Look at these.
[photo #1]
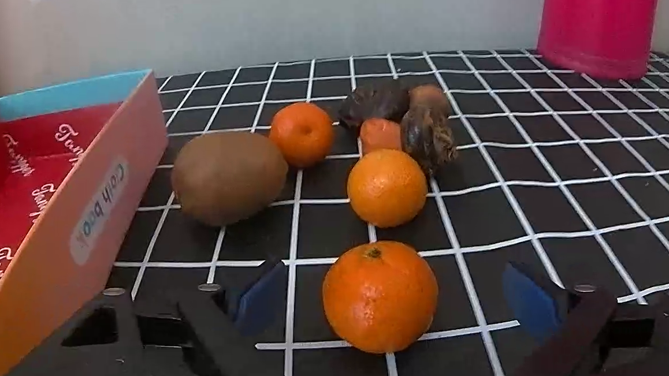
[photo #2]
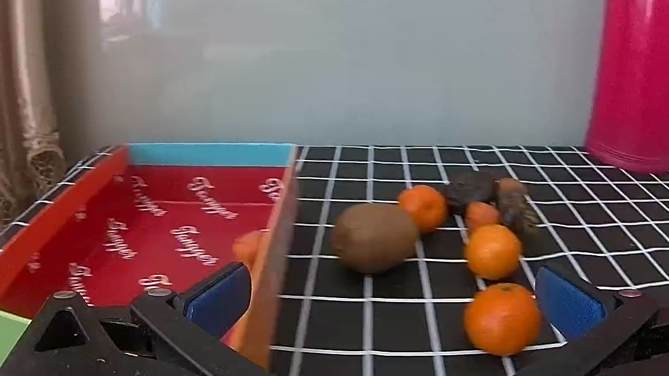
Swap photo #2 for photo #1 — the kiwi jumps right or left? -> Left
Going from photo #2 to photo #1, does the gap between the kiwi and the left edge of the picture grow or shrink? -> Shrink
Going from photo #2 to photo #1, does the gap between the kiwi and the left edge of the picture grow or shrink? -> Shrink
